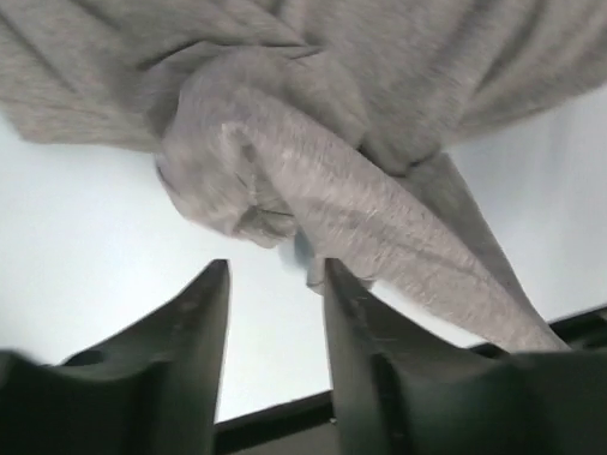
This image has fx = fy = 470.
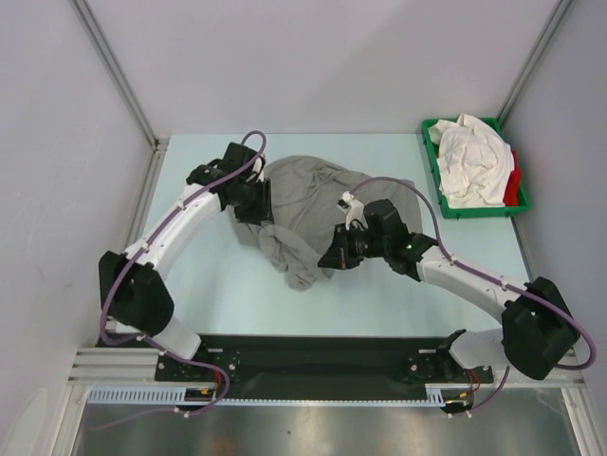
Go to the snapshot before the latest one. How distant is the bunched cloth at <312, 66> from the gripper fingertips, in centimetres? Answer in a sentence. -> The bunched cloth at <312, 66> is located 15.6 cm from the end effector's fingertips.
